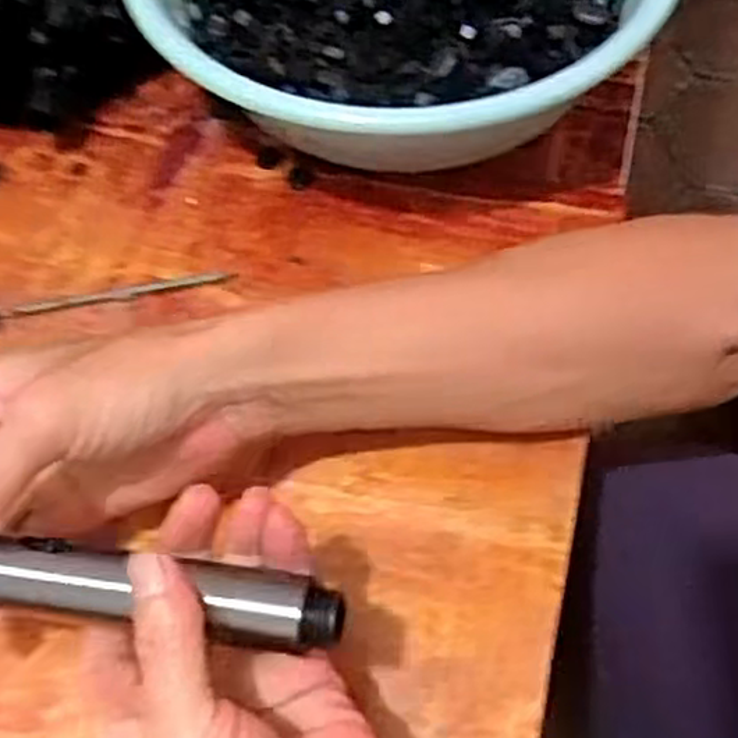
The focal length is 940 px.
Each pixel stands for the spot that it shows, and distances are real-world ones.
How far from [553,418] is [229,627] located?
16.6 centimetres

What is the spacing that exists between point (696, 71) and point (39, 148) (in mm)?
1112

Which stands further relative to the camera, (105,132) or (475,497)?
(105,132)

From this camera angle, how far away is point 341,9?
0.550 m

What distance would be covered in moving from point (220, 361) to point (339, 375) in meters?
0.048

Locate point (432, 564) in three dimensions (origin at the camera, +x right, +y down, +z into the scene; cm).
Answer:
(2.8, 8.5, 42.1)

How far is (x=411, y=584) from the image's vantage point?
0.418 meters

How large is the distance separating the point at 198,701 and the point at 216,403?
11.2 centimetres

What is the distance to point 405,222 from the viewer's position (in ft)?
1.667

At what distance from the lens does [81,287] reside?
0.504 meters

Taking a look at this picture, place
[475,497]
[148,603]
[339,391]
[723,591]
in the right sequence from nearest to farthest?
[148,603] → [339,391] → [475,497] → [723,591]

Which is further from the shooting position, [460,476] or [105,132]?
[105,132]

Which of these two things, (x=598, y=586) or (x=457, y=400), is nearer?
(x=457, y=400)

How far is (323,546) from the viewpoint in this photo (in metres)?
0.430

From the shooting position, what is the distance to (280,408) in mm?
390

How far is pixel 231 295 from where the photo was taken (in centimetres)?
49.5

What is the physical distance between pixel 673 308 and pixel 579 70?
12.6 centimetres

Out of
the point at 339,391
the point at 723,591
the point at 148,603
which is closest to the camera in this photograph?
the point at 148,603

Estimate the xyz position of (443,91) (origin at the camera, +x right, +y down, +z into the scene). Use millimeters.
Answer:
(40, -149, 490)

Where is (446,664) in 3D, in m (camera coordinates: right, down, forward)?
(0.033, 0.121, 0.403)

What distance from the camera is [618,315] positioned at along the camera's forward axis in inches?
15.64

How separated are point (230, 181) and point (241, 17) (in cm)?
9.3

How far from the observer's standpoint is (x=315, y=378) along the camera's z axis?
384 mm
